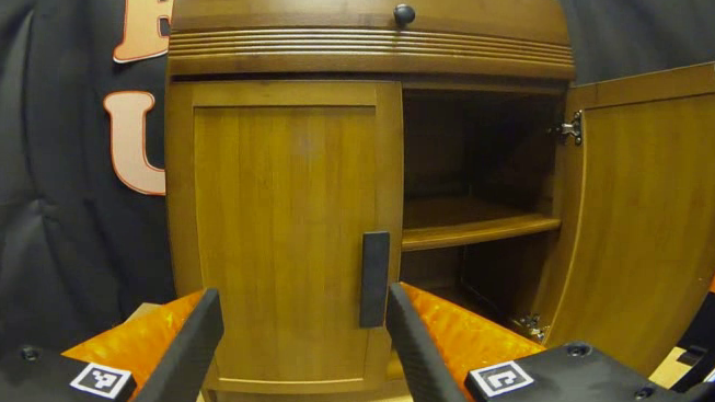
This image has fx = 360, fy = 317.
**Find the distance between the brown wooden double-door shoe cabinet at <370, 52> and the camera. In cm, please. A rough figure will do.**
Around 37 cm

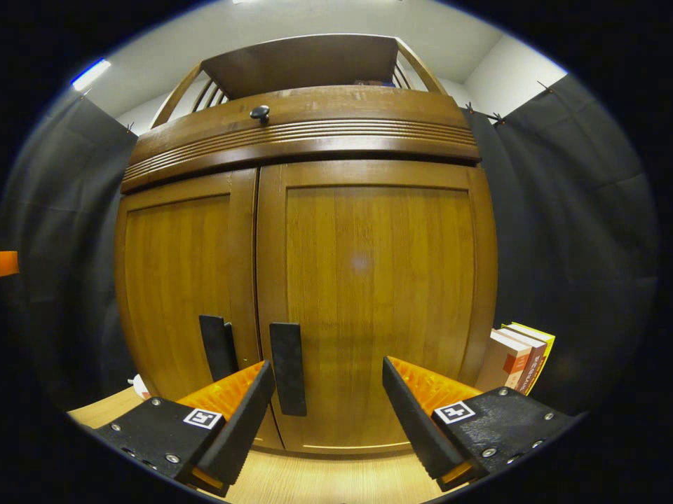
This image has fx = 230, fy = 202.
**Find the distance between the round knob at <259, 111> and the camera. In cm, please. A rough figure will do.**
Around 23 cm

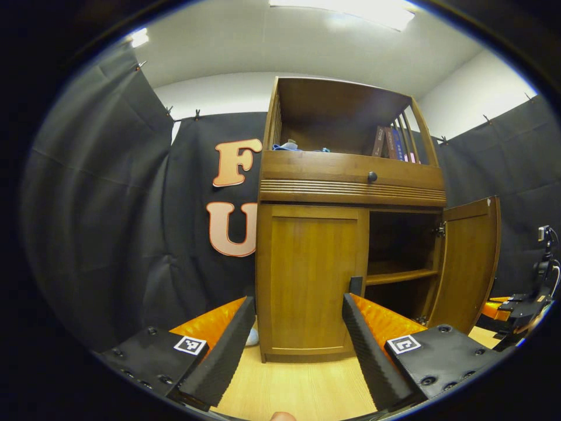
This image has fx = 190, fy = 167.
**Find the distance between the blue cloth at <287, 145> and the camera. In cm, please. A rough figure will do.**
Around 59 cm

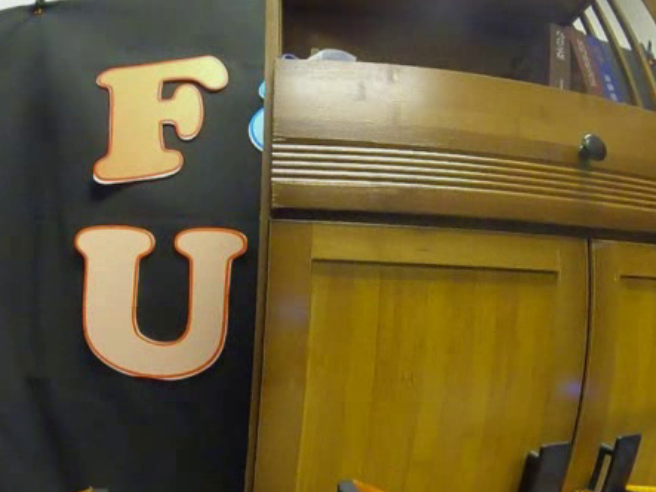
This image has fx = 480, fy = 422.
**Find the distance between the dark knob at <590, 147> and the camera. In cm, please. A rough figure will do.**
Around 37 cm

